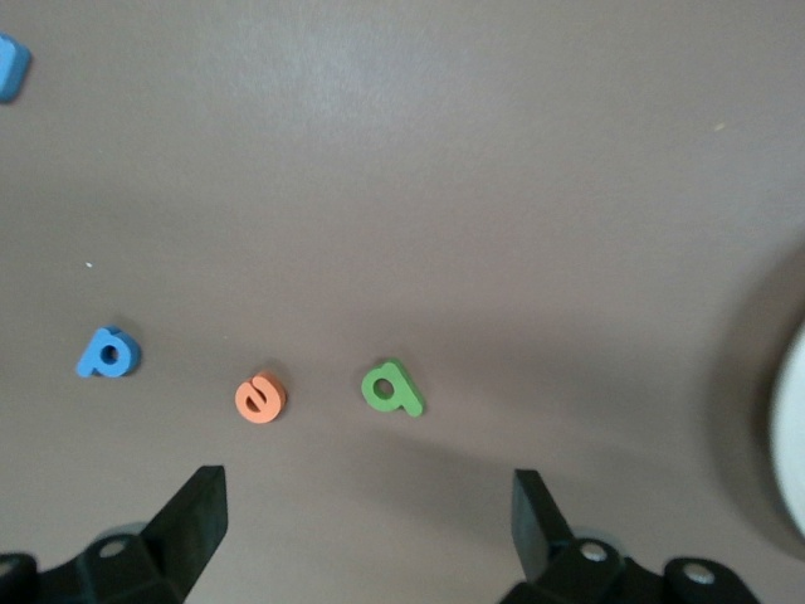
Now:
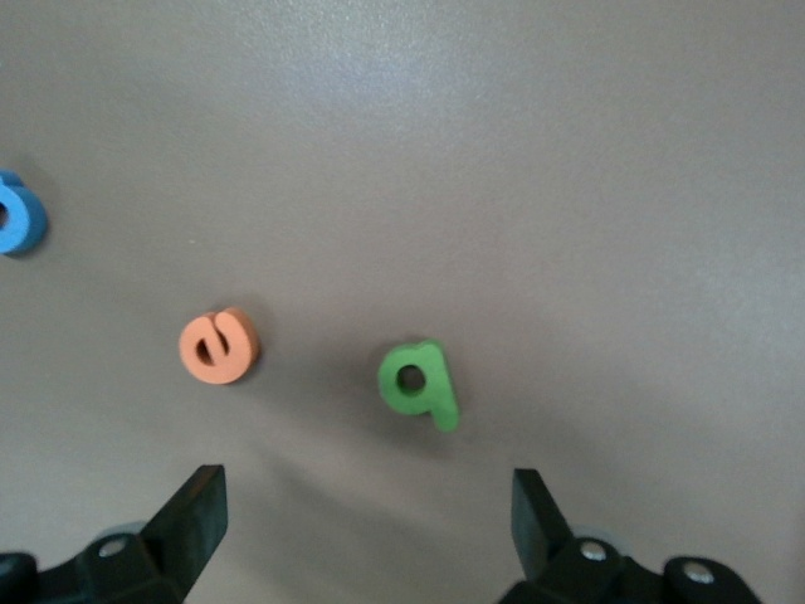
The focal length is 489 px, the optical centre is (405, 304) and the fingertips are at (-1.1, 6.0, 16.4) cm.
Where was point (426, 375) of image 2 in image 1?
[392, 383]
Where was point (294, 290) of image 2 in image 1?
[296, 349]
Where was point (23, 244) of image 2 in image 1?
[130, 367]
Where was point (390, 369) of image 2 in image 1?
[368, 384]
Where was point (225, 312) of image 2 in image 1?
[257, 376]
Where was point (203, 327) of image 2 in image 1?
[246, 389]
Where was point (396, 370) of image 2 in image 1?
[372, 384]
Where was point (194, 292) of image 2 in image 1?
[236, 368]
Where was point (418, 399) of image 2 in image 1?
[392, 399]
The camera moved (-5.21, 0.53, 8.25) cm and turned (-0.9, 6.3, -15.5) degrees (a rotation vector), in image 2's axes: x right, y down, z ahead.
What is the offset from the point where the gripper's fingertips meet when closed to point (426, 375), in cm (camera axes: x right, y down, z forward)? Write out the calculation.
In image 1: (392, 383)
Lens distortion: small
Without the rotation = (392, 383) rotated by (0.9, -6.3, 15.5) degrees = (319, 362)
Shift in x = 319 - 426 = -107 px
Pixels from centre = 319 - 405 = -86 px
Depth = (focal length · move right - pixels from centre · move ahead) / shift = (489 · (-5.21) - (-86) · 8.25) / (-107) = (-2547.69 - (-709.5)) / (-107) = -1838.19 / (-107) = 17.2 cm
Right of the camera = (x - centre x) · depth / focal length = (426 - 405) · 17.2 / 489 = 0.7 cm
Down from the camera = (y - centre y) · depth / focal length = (375 - 304) · 17.2 / 489 = 2.5 cm
From the fingertips = (right, down, depth) - fingertips = (0.7, 2.5, 17.2) - (-1.1, 6.0, 16.4) = (1.8, -3.5, 0.8) cm
Between the fingers? no
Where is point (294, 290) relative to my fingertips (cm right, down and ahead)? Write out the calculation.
In image 1: (296, 349)
Lens distortion: small
Without the rotation = (296, 349) rotated by (0.9, -6.3, 15.5) degrees = (231, 304)
Shift in x = 231 - 294 = -63 px
Pixels from centre = 231 - 405 = -174 px
Depth = (focal length · move right - pixels from centre · move ahead) / shift = (489 · (-5.21) - (-174) · 8.25) / (-63) = (-2547.69 - (-1435.5)) / (-63) = -1112.19 / (-63) = 17.7 cm
Right of the camera = (x - centre x) · depth / focal length = (294 - 405) · 17.7 / 489 = -4.0 cm
Down from the camera = (y - centre y) · depth / focal length = (290 - 304) · 17.7 / 489 = -0.5 cm
From the fingertips = (right, down, depth) - fingertips = (-4.0, -0.5, 17.7) - (-1.1, 6.0, 16.4) = (-2.9, -6.5, 1.3) cm
Between the fingers? no
